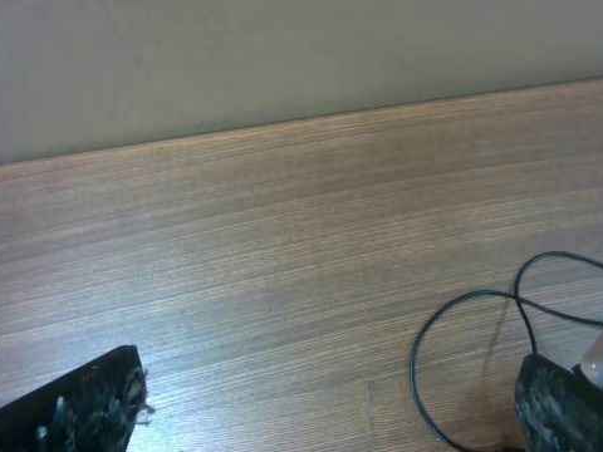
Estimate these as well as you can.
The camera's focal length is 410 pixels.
Say the depth of the spot at pixel x=523, y=89. In centimeters, please. Answer: roughly 45.8 centimeters
Please tell me the depth of the spot at pixel x=422, y=192 as seen from the camera. In centimeters, please. Answer: roughly 41.2 centimeters
The spot at pixel x=97, y=422 vs the spot at pixel x=4, y=269: is the first one nearer the camera? Answer: yes
i need the depth for the spot at pixel x=420, y=87
In centimeters, please. Answer: roughly 45.7 centimeters
Check which of the spot at pixel x=39, y=162 and the spot at pixel x=358, y=357 is farther from the camera. Answer: the spot at pixel x=39, y=162
What is the true 3D distance from the spot at pixel x=4, y=269 to the spot at pixel x=523, y=89, in centimeters? Answer: roughly 58.6 centimeters
